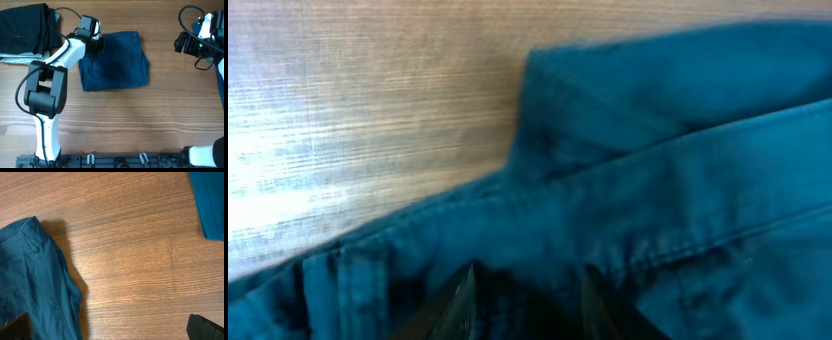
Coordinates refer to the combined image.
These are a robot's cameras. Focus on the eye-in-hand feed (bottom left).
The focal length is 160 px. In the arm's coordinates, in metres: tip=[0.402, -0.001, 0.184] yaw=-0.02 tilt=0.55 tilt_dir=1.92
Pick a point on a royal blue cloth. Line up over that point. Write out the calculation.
Royal blue cloth: at (219, 197)
Going straight down, the gripper lands at: (137, 290)
Offset right in the picture ≈ 0.131 m
Offset up in the picture ≈ 0.151 m
Picture right, in the arm's axes = (cos(yaw), sin(yaw)) = (cos(-0.02), sin(-0.02)) = (1.000, -0.020)
Picture up, in the arm's axes = (-sin(yaw), cos(yaw)) = (0.020, 1.000)
Move = offset right × picture right + offset up × picture up = 0.131 × (1.000, -0.020) + 0.151 × (0.020, 1.000) = (0.134, 0.148) m
New position = tip + move = (0.402, -0.001) + (0.134, 0.148) = (0.536, 0.147) m
Length of the move = √(0.134² + 0.148²) = 0.200 m
Lined up before moving (within 0.02 m)? 0.200 ≥ 0.02, so no
